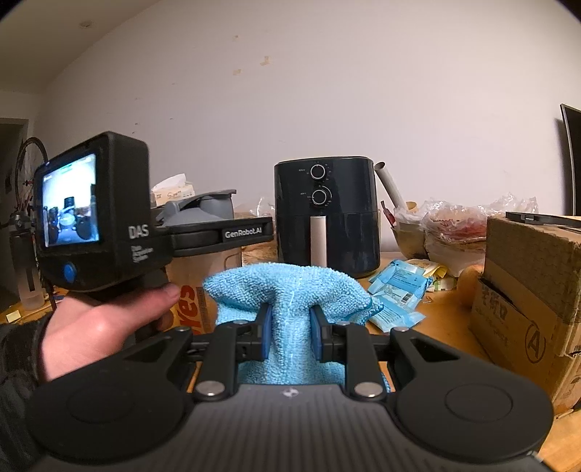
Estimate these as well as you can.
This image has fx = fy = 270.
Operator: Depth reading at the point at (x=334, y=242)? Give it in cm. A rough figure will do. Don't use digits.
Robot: Sixty-one centimetres
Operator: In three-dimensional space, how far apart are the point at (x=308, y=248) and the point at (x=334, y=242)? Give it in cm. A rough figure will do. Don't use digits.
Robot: Six centimetres
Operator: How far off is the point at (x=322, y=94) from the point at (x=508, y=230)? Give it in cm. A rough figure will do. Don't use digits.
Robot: Ninety-six centimetres
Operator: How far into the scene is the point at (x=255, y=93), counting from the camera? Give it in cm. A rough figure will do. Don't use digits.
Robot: One hundred five centimetres
